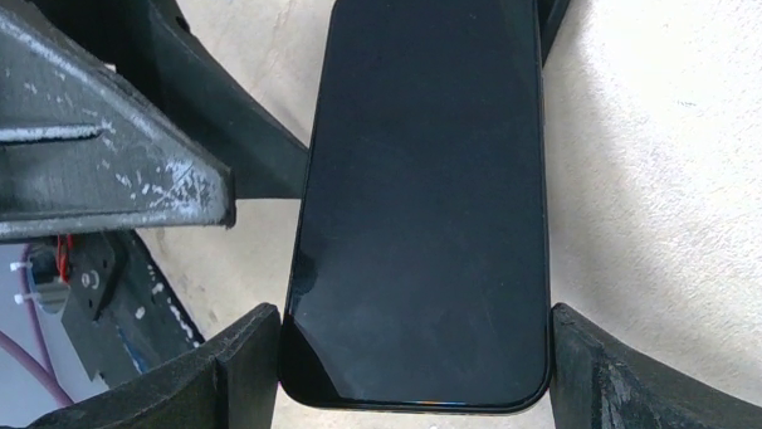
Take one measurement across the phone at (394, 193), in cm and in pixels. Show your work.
Actual size ≈ 6.8 cm
Endpoints: (303, 196), (545, 189)
Size in pixels = √((545 − 303)² + (196 − 189)²) = 242 px
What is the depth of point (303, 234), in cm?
15.3
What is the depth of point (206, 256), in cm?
32.4
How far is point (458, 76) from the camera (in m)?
0.167
